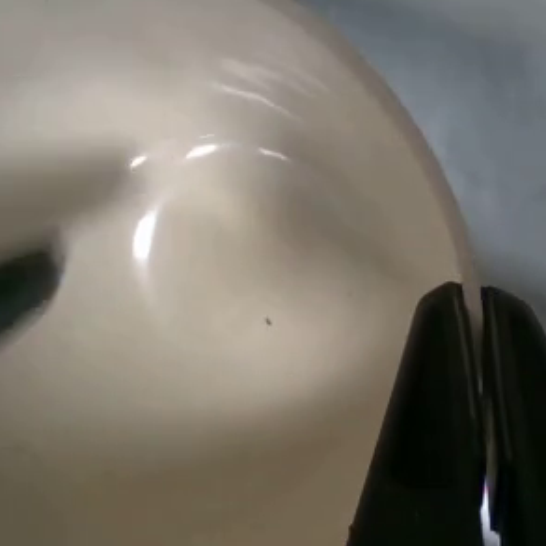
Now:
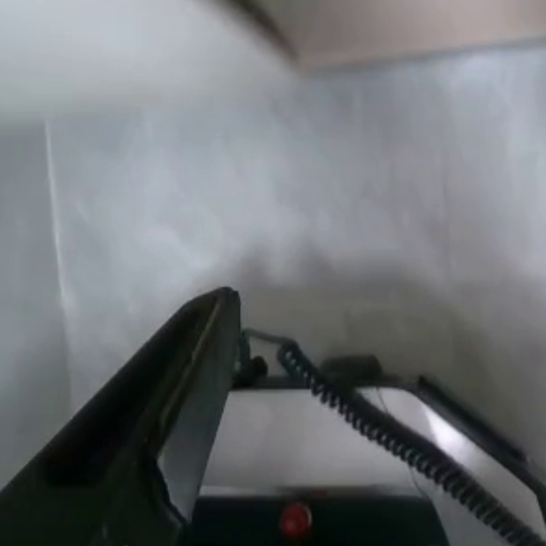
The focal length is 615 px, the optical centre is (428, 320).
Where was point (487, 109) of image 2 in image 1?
out of view
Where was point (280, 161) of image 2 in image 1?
[466, 121]
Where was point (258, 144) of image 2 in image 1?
[449, 92]
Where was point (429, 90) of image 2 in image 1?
out of view
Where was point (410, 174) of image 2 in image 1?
out of view
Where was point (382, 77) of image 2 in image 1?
out of view
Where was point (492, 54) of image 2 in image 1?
out of view
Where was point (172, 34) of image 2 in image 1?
out of view
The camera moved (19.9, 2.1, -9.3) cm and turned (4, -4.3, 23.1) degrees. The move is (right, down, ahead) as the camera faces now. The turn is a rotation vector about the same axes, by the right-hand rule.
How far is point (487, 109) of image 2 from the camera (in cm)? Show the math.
Match in image 1: out of view, so can't triangulate
Depth ≈ 71.9 cm
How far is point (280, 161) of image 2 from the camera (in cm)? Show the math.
Match in image 1: (466, 121)
Lens distortion: small
With the camera's turn undone = (466, 121) rotated by (-4, 4.3, -23.1) degrees = (439, 158)
Disparity in x = 439 − 280 = 159 px
Pixels from centre = 439 − 428 = 11 px
Depth = (focal length × move right − pixels from centre × move ahead) / disparity = (615 × 19.9 − 11 × (-9.3)) / 159 = (12238.5 − (-102.3)) / 159 = 12340.8 / 159 = 77.6 cm
